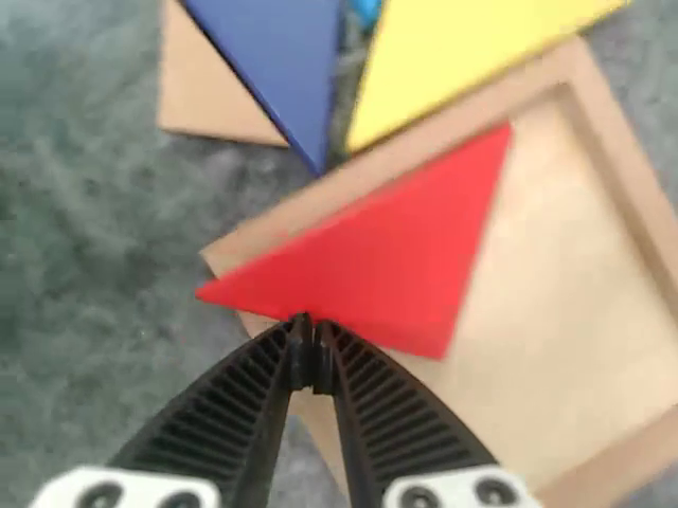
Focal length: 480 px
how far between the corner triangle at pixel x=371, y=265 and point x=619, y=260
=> approx. 77 millimeters
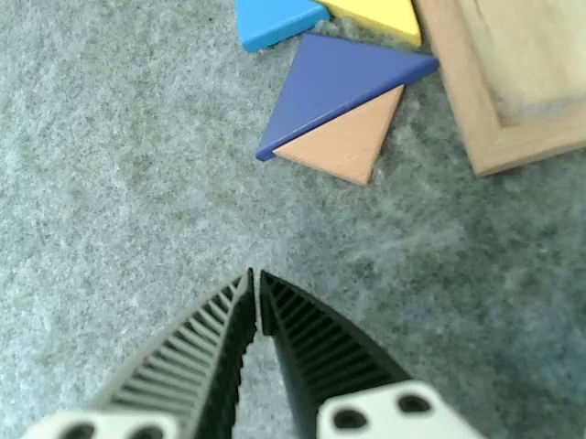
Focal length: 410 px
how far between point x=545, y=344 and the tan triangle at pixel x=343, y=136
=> approx. 85 millimeters
